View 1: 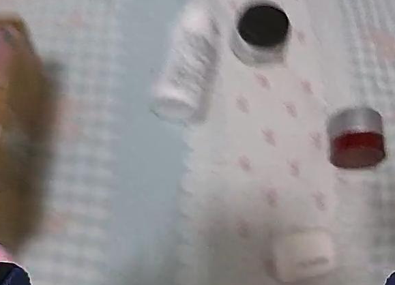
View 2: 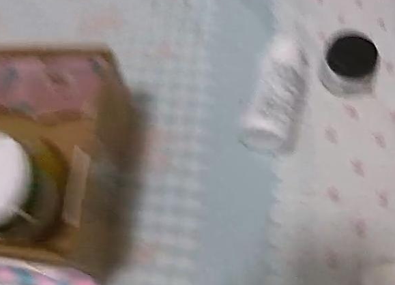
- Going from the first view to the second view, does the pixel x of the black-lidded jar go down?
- No.
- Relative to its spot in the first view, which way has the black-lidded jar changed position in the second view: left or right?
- Right.
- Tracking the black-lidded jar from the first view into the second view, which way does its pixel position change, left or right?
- Right.
